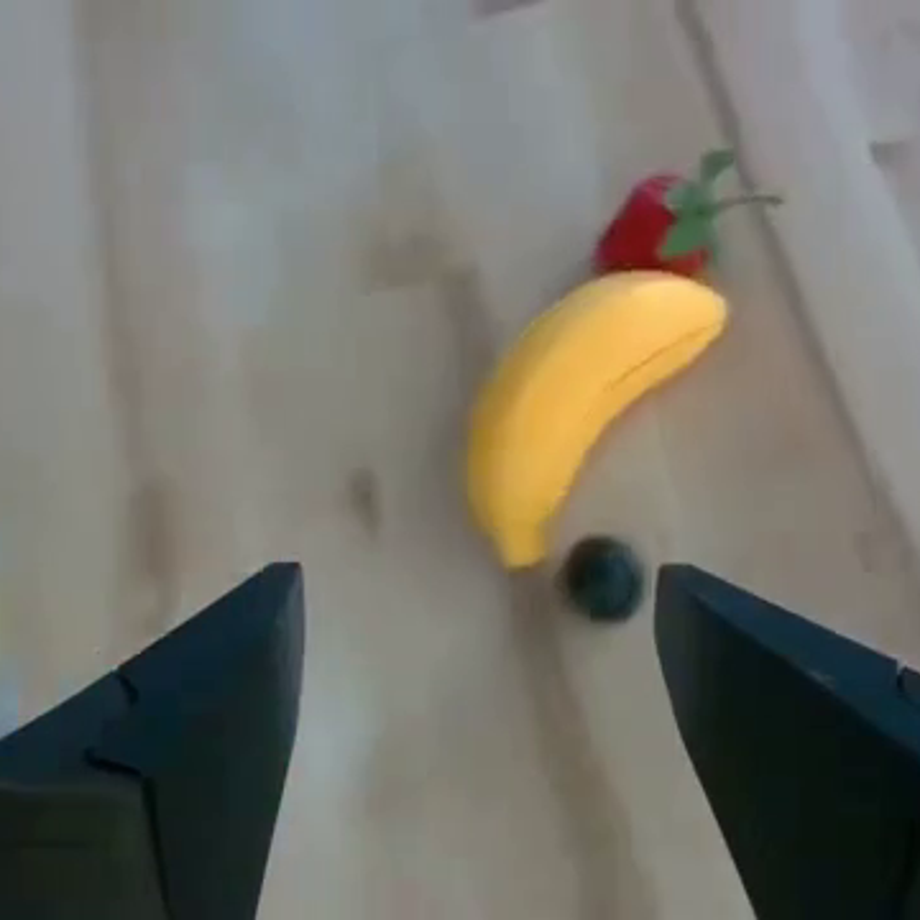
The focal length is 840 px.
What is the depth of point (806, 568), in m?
0.234
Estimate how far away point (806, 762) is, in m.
0.075
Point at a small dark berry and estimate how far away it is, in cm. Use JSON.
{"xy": [601, 576], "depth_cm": 22.1}
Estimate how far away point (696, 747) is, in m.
0.096
